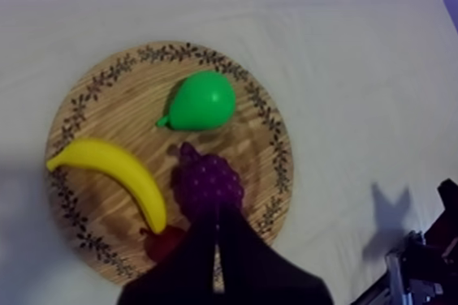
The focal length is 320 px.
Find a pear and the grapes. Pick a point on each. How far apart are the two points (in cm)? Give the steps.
Pear: pixel (201, 101), depth ≈ 36.6 cm
Grapes: pixel (207, 182), depth ≈ 35.9 cm
Gap across the image ≈ 9.5 cm
Depth gap = 36.6 - 35.9 = 0.7 cm
Straight-line distance = sqrt(gap across the image^2 + depth gap^2) = sqrt(9.5^2 + 0.7^2) = 9.5 cm
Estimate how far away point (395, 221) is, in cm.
51.4
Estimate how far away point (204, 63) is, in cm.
42.8
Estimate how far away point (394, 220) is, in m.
0.514
